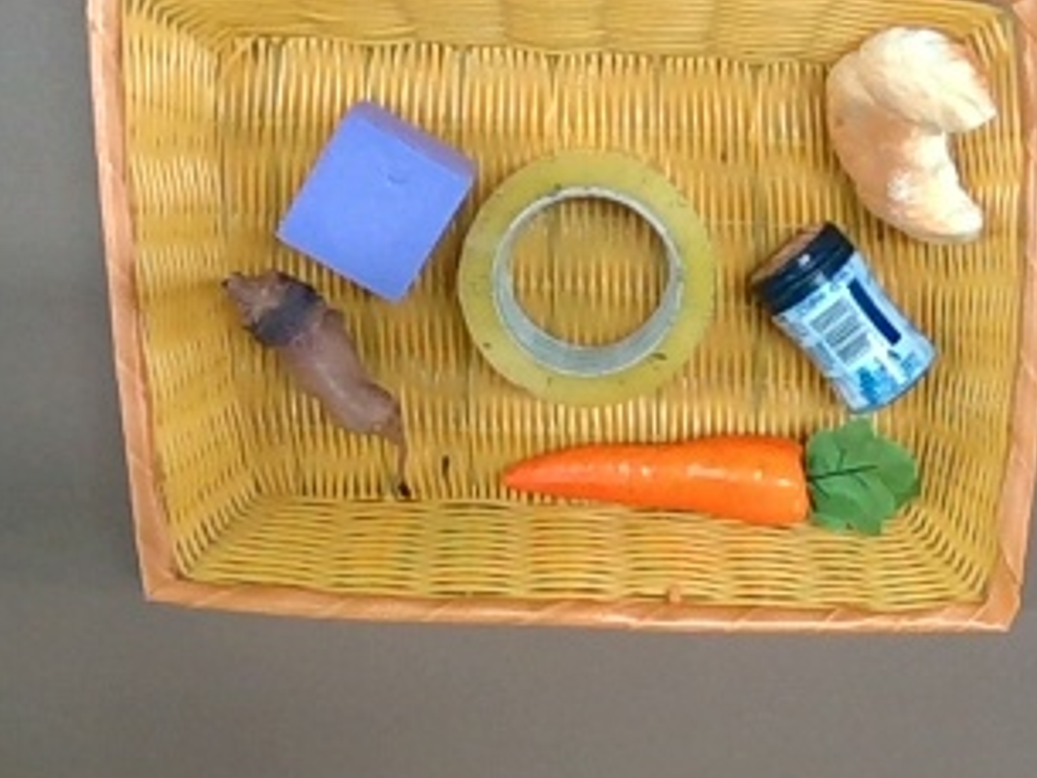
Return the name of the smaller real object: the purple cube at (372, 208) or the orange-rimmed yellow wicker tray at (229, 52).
The purple cube
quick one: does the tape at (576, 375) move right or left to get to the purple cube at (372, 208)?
Left
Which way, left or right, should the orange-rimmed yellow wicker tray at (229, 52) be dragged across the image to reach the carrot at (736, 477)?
Right
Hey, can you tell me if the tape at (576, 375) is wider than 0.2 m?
No
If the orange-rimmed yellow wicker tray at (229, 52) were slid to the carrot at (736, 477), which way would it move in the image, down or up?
Down
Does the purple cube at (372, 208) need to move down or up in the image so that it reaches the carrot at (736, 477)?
Down
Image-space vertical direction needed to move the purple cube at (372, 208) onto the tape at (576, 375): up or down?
Down
